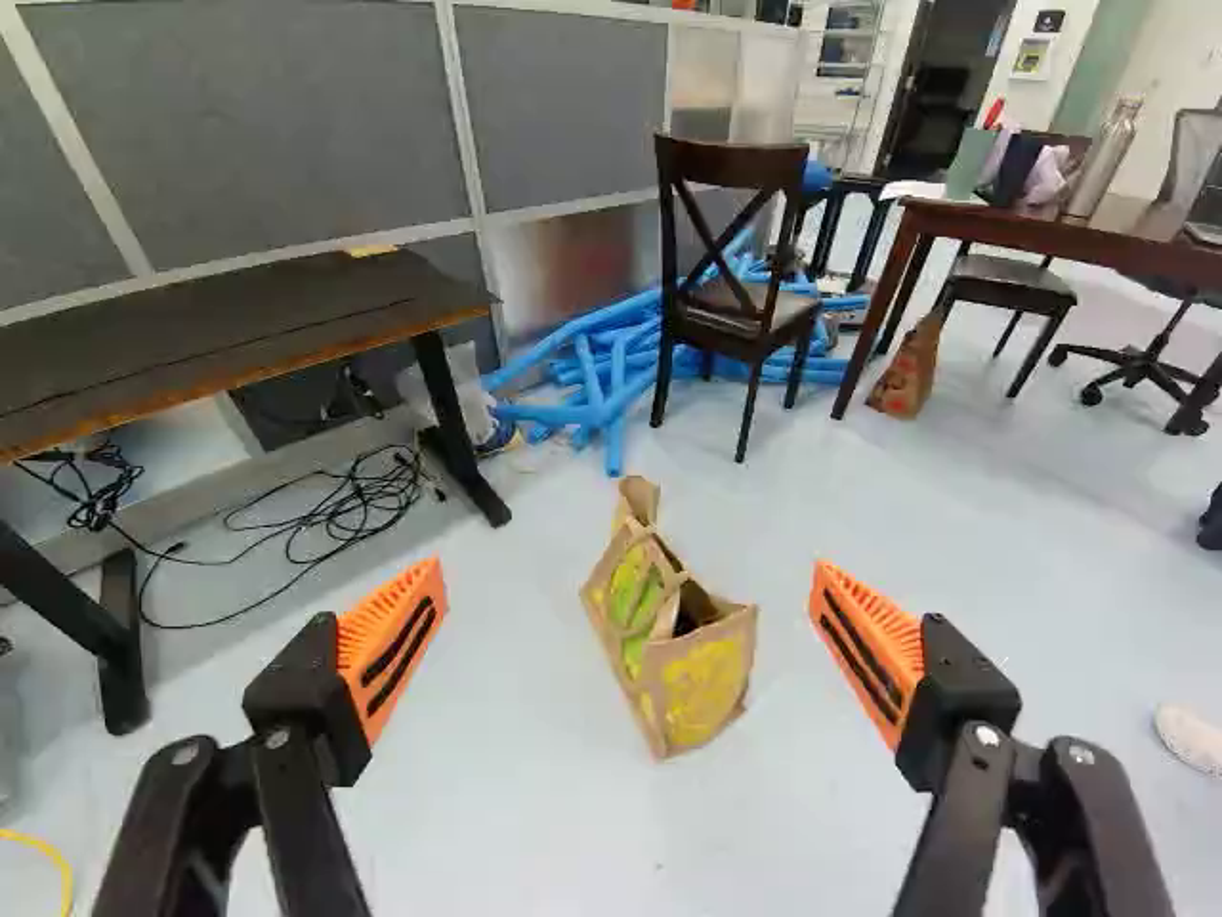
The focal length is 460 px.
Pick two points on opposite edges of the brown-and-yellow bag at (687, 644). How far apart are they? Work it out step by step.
True size: about 49.6 cm
Edge pixels: (621, 503), (725, 726)
Apparent size = sqrt((725 - 621)^2 + (726 - 503)^2) = 246 px
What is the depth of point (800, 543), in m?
1.324
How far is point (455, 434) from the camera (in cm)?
131.4
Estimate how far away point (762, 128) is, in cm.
212.3
